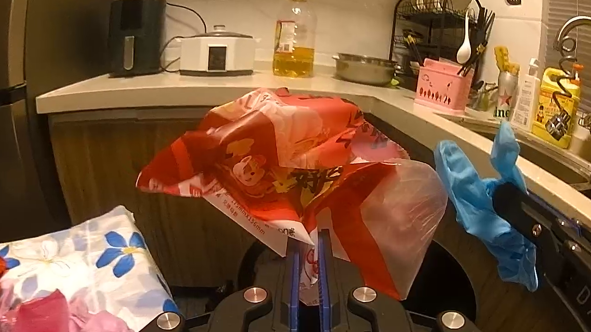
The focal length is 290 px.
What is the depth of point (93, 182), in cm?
67.0
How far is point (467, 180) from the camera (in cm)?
12.6
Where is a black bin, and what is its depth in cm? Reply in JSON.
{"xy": [454, 275], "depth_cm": 25.9}
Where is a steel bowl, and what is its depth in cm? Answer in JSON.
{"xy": [364, 68], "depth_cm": 105.1}
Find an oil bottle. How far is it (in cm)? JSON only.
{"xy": [293, 36], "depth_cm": 95.3}
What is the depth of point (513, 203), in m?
0.116
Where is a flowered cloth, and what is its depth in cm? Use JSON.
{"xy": [95, 243], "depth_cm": 32.3}
